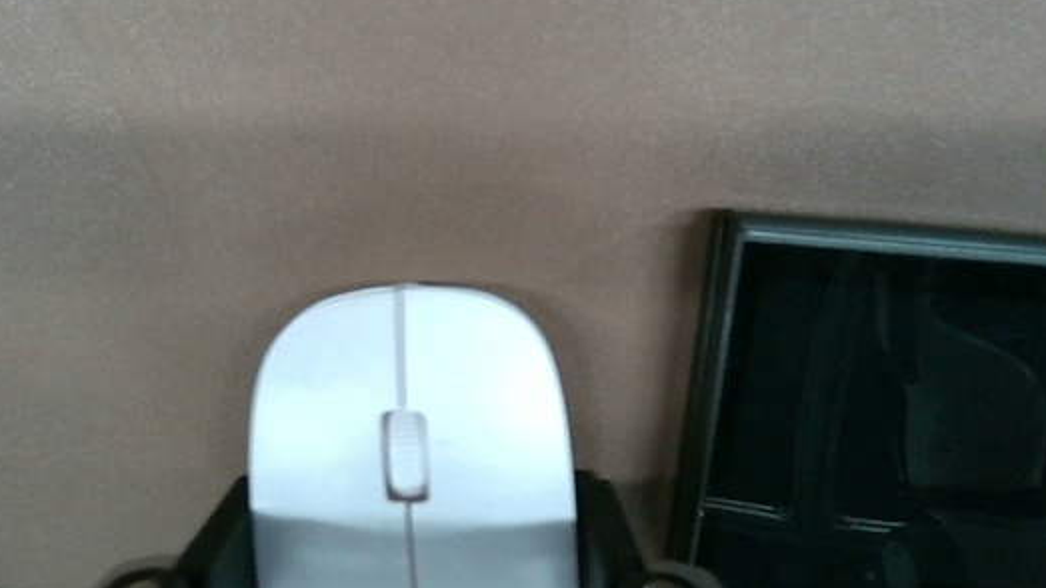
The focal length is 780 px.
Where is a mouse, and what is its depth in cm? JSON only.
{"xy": [415, 503], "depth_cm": 13.1}
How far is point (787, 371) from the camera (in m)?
0.132
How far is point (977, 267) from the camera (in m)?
0.129
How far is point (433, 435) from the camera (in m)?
0.131
